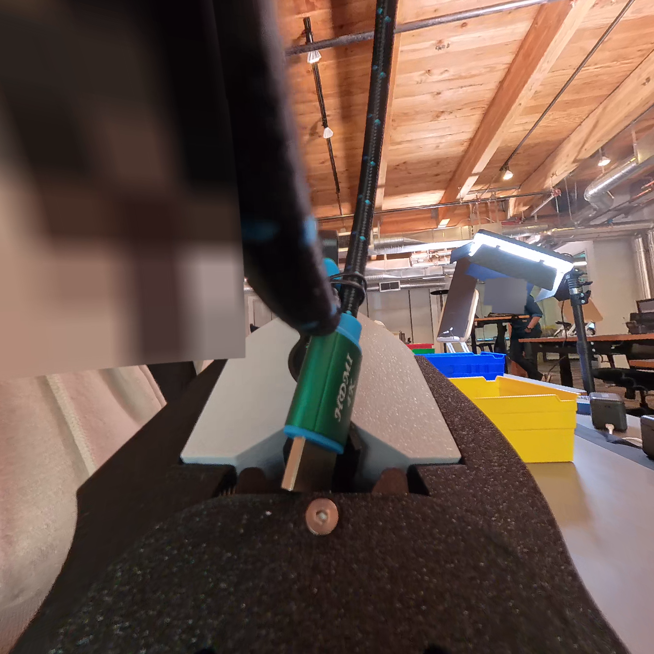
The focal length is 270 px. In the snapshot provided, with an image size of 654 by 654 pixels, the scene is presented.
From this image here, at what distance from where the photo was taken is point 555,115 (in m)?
3.23

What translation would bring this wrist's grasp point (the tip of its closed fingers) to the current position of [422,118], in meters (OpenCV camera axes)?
(1.099, -2.397, 3.019)

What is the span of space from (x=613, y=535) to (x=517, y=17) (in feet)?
11.64

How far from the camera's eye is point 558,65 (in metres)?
2.62

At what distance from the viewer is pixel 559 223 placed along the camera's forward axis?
464.5 cm

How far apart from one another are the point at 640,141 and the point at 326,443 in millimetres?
4802

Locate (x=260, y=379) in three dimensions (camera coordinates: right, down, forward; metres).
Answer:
(-0.020, 0.016, 0.084)

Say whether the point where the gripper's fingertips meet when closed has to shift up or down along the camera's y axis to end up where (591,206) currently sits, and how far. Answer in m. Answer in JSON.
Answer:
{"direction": "up", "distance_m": 1.817}

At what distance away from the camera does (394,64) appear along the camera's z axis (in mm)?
2199

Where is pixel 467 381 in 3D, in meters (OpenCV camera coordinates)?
(0.310, 0.120, 0.605)

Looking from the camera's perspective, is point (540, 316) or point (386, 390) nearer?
point (386, 390)

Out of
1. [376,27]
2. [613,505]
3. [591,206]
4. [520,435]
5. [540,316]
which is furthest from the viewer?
[591,206]

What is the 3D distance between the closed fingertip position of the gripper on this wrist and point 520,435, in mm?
428

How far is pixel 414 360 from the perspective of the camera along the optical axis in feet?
0.31

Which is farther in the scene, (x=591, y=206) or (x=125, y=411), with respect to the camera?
(x=591, y=206)

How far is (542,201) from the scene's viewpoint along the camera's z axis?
14.434ft

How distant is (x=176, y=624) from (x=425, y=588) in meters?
0.04

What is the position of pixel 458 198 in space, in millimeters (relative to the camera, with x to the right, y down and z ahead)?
(2052, -1994, 4265)

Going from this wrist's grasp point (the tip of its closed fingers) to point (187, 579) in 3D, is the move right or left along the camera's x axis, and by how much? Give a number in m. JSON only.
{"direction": "left", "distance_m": 0.020}

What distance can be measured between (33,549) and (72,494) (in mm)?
26

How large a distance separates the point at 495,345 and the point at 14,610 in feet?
16.53

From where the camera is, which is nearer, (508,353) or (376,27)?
(376,27)

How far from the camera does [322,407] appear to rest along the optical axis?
2.47 inches

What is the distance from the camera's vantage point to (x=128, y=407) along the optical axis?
8.85 inches

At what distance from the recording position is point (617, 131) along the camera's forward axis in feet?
9.84

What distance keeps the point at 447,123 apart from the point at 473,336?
10.428ft

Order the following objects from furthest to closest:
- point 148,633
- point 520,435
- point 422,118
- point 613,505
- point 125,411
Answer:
point 422,118, point 520,435, point 613,505, point 125,411, point 148,633
